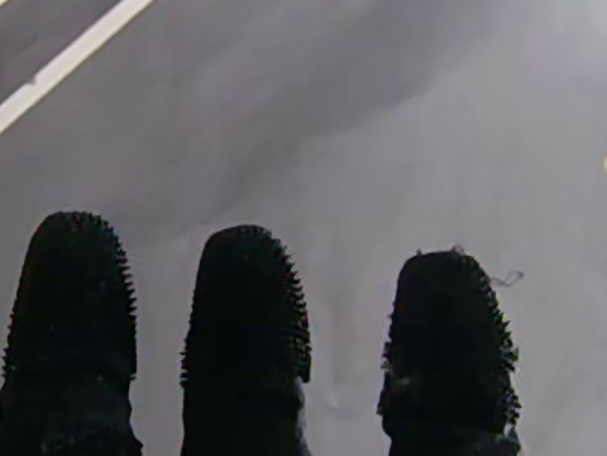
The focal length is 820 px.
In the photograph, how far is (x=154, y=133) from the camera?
0.577 metres

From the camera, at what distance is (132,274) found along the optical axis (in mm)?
561

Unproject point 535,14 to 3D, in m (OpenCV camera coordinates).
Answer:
(0.222, -0.207, 0.831)

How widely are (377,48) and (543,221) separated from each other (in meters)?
0.248

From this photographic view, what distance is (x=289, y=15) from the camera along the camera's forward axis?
654mm

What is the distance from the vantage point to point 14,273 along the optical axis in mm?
509

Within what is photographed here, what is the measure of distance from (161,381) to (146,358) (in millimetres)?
22

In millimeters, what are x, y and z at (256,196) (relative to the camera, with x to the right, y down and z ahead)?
(-38, -23, 626)

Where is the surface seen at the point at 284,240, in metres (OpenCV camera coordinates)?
(-0.016, 0.010, 0.638)

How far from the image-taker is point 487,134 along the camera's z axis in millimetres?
781

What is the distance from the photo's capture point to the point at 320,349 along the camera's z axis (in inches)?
25.69

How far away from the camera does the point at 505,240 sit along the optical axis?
30.94 inches

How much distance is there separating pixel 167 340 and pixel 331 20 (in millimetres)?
295

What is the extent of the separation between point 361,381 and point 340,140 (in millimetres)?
197

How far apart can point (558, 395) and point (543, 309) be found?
0.085 metres

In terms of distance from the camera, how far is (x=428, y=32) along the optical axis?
2.441 feet

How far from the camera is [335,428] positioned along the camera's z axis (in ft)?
2.156
